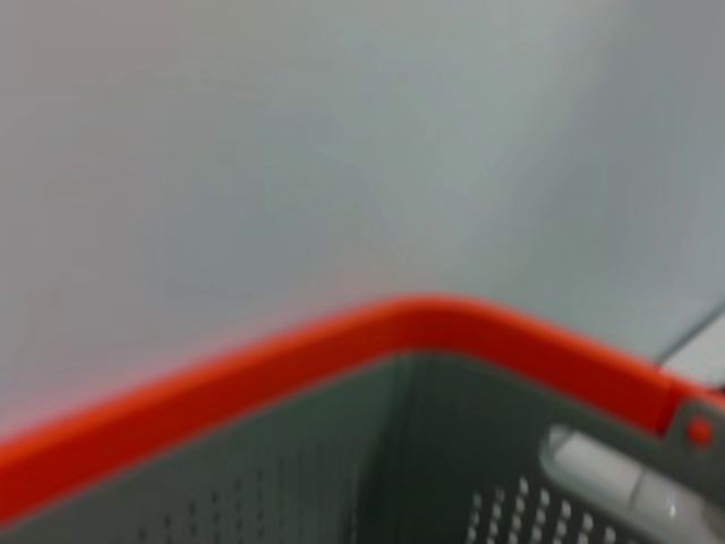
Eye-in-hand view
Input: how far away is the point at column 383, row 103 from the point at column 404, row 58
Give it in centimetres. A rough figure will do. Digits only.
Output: 2
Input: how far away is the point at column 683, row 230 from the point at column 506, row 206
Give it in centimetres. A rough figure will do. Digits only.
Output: 27
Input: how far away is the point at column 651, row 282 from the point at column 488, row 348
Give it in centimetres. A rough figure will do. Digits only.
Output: 31
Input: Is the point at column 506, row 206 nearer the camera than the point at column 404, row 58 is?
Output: No.
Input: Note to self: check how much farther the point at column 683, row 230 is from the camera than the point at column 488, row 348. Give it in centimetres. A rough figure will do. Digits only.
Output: 26
